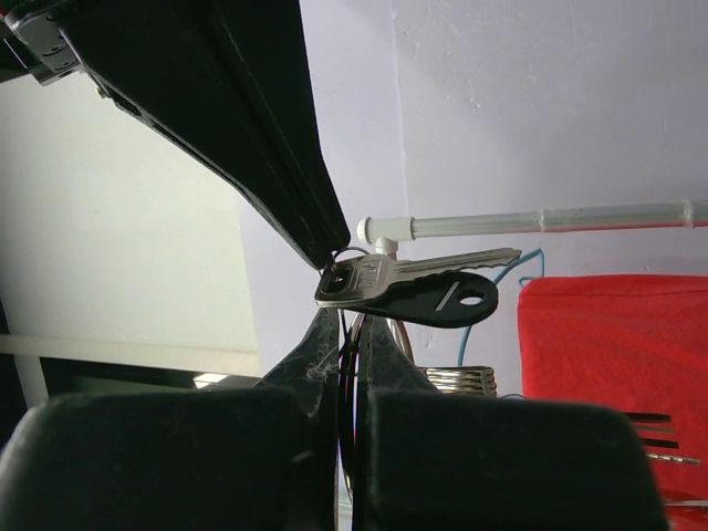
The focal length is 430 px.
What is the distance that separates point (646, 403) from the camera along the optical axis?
0.41m

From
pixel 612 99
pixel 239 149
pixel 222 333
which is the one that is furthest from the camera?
pixel 222 333

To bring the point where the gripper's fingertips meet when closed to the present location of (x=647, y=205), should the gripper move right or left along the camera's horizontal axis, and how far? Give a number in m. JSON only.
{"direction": "right", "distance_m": 0.260}

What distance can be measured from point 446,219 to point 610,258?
1.109 feet

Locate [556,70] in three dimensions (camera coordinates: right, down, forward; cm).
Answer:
(28.5, -27.8, 60.5)

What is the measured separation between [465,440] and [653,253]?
0.71 metres

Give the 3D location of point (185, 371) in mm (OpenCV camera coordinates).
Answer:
(-443, 272, 1131)

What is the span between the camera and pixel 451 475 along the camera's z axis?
3.2 cm

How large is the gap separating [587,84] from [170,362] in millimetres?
1100

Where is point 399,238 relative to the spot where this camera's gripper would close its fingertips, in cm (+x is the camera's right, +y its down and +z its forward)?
(5.1, -4.8, 31.4)

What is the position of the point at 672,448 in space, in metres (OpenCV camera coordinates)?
(0.282, 0.161, 0.381)

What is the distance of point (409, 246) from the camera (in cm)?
73.2

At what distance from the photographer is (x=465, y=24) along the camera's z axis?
2.083 ft

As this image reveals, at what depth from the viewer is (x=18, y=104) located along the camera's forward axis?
3.654 feet

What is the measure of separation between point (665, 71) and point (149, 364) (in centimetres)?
125.7

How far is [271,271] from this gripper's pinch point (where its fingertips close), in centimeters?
73.5

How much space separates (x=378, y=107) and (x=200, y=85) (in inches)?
25.79

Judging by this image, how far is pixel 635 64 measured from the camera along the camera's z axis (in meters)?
0.57

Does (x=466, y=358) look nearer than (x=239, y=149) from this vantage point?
No

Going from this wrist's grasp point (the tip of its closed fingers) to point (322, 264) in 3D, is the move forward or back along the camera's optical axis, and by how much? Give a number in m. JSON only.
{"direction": "back", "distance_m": 0.024}

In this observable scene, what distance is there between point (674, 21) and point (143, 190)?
1.03 meters

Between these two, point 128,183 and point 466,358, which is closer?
point 466,358

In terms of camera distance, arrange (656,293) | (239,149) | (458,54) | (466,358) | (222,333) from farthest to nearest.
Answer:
(222,333) > (466,358) > (458,54) > (656,293) > (239,149)

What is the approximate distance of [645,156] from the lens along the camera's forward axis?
0.59 meters

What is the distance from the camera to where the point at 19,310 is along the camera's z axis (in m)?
1.34

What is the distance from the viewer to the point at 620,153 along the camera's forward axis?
1.965 ft

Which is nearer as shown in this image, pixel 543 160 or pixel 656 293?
pixel 656 293
